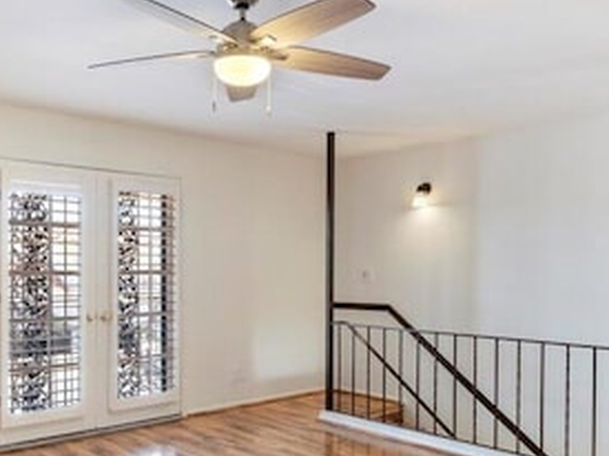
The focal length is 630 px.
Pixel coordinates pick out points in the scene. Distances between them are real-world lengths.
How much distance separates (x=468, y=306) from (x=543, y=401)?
3.57 ft

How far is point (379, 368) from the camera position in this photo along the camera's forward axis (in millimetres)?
6866

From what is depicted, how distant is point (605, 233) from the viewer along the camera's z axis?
17.1 feet

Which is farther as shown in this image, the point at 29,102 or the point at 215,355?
the point at 215,355

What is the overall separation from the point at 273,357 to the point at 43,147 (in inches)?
121

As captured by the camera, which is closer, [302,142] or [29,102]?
[29,102]

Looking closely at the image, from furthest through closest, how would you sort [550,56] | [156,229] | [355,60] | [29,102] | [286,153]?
[286,153] > [156,229] > [29,102] > [550,56] > [355,60]

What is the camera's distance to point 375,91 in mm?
4504

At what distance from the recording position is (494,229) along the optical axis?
5.91 meters

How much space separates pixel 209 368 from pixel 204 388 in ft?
0.63

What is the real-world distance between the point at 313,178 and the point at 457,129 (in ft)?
5.90

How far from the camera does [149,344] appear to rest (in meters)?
5.39

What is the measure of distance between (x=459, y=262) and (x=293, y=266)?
1711mm

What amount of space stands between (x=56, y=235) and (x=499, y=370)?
4.08 metres

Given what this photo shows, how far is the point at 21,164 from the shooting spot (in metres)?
4.69

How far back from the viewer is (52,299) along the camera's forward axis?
4758 mm

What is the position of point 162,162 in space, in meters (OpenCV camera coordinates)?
(-1.29, -0.57, 5.59)

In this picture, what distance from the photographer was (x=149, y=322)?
5.40 meters

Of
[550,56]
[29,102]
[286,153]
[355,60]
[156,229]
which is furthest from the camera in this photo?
[286,153]

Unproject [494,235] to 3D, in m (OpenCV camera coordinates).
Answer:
(1.72, 0.09, 5.91)

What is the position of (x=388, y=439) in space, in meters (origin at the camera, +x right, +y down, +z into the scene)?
(0.66, 1.72, 4.99)

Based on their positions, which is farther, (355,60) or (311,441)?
(311,441)

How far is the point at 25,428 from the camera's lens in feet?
15.0
